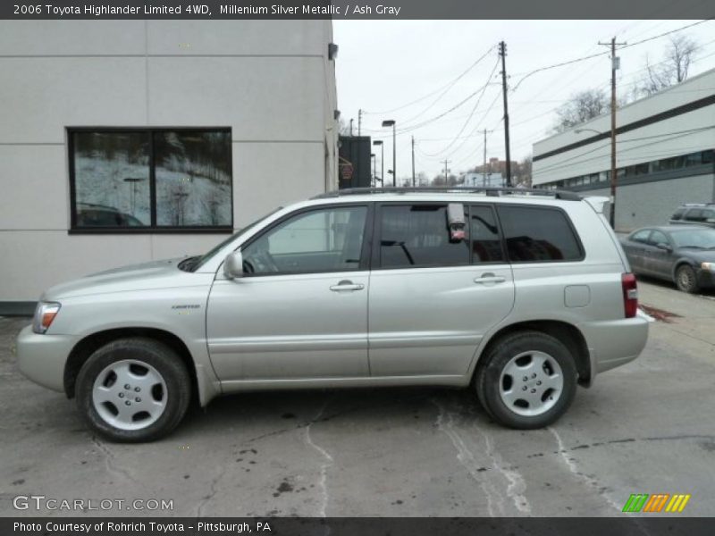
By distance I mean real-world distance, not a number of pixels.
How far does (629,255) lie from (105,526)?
1344 cm

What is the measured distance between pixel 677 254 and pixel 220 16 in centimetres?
1008

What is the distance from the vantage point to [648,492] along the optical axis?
10.8 ft

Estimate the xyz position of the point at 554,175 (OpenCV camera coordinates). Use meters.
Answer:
(22.44, -10.53, 63.00)

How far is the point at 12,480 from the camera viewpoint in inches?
137

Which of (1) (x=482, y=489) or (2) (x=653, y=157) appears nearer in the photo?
(1) (x=482, y=489)

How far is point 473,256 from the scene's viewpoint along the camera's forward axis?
4117 mm

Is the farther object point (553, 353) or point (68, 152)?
point (68, 152)

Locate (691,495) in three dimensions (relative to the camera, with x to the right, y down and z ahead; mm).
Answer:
(1953, 1330, 3236)

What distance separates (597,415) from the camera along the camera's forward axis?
4.53 m

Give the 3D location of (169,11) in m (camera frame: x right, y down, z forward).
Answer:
(-2.72, -3.72, 8.01)

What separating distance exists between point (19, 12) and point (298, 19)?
4045 mm

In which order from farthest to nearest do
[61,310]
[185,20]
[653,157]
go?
[653,157] > [185,20] > [61,310]

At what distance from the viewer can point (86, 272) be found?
8.30 meters

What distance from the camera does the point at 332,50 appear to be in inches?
394

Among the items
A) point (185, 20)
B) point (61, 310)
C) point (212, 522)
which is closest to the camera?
point (212, 522)

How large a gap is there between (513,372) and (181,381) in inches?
94.9

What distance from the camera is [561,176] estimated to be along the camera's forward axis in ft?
200

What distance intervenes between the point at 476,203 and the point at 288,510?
8.34 feet

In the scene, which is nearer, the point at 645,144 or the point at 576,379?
the point at 576,379

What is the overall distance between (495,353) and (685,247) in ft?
32.3

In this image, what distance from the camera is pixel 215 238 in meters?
8.21

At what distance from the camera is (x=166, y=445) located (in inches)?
155
